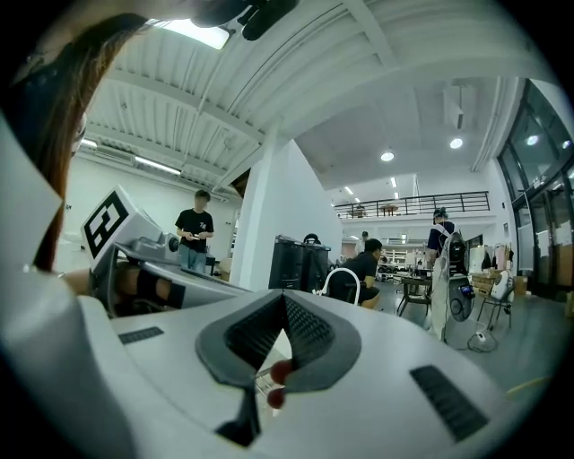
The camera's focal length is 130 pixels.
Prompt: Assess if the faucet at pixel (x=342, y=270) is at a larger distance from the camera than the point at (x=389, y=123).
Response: No.

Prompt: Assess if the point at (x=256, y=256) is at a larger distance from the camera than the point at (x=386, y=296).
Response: No.

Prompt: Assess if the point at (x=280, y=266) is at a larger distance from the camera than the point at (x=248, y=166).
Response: No.

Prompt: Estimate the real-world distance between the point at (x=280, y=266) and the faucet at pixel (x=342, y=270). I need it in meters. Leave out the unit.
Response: 1.07

